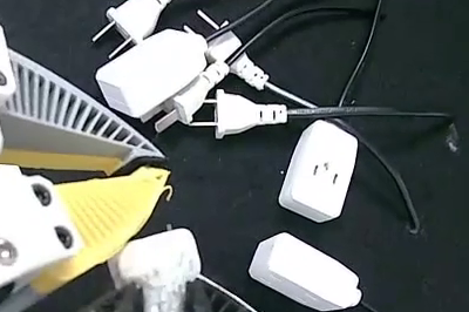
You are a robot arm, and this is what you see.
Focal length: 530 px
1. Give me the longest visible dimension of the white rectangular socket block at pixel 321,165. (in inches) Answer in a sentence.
The actual length of the white rectangular socket block at pixel 321,165 is close to 2.0 in.
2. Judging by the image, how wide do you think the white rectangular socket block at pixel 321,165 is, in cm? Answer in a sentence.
The breadth of the white rectangular socket block at pixel 321,165 is about 3.3 cm.
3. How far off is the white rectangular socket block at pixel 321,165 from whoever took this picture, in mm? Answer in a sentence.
From where the picture was taken, the white rectangular socket block at pixel 321,165 is about 280 mm away.
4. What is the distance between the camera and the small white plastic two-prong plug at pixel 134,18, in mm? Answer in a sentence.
In this image, the depth of the small white plastic two-prong plug at pixel 134,18 is roughly 268 mm.
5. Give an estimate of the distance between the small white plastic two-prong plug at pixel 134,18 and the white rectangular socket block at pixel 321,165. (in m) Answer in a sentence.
The direct distance between the small white plastic two-prong plug at pixel 134,18 and the white rectangular socket block at pixel 321,165 works out to 0.122 m.
